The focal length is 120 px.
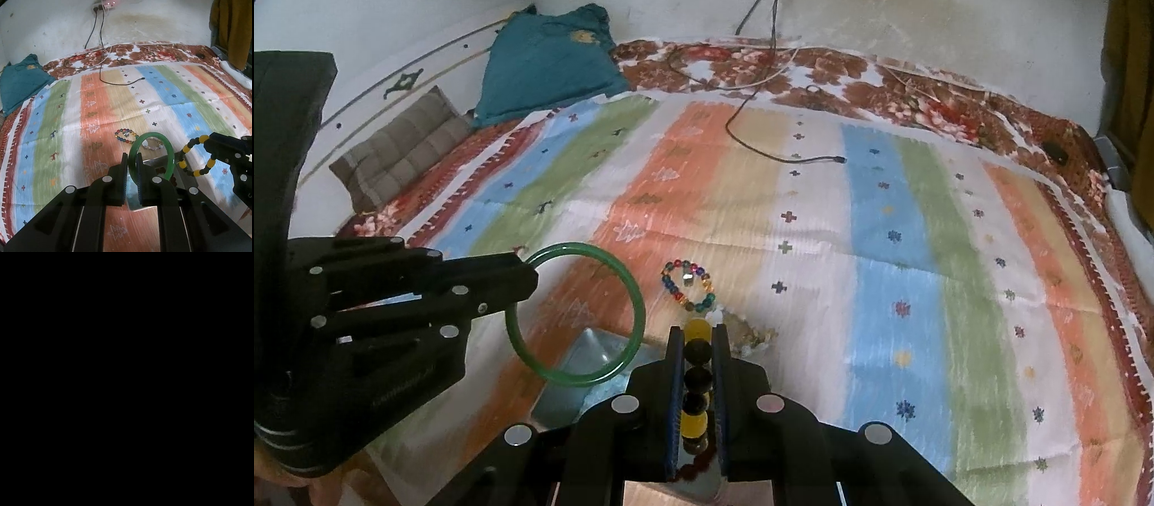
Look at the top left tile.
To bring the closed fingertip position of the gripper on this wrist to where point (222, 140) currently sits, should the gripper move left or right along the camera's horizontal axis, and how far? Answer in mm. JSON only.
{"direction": "right", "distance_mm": 101}

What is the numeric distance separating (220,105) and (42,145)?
74.2cm

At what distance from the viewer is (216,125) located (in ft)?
1.142

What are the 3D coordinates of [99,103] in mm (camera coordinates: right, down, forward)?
(-102, -86, 442)

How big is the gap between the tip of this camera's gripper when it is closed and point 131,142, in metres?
0.198

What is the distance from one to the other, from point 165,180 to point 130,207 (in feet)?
0.449

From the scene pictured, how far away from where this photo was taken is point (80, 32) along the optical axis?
0.671m

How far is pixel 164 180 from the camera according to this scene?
0.243 ft

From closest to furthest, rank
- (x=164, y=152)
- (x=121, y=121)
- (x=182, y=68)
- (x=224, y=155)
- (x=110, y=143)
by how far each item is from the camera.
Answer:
1. (x=224, y=155)
2. (x=164, y=152)
3. (x=110, y=143)
4. (x=121, y=121)
5. (x=182, y=68)

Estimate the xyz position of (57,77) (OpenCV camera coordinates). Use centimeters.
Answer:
(-44.5, -31.5, 63.7)

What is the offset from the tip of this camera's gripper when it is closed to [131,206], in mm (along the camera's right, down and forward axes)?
(2, 99, 38)

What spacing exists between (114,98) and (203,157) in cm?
37.4

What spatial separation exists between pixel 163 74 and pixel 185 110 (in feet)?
0.956

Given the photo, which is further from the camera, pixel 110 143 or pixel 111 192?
pixel 110 143

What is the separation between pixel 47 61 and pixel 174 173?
1165 mm

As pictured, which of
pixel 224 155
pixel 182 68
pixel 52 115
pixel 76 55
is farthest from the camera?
pixel 76 55

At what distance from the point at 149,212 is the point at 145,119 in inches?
10.57

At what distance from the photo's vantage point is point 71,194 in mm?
61

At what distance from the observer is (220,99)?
452mm

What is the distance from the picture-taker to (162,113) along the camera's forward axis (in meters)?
0.388

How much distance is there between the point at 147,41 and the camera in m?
0.842

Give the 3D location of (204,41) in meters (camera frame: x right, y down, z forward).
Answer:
(0.833, -0.935, 0.837)

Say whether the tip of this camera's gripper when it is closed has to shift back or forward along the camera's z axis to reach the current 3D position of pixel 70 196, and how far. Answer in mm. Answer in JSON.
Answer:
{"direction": "back", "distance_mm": 70}

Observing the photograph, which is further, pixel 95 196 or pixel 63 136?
pixel 63 136

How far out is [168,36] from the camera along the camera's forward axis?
819 mm

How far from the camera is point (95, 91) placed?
49.1 cm

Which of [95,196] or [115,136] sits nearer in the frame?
[95,196]
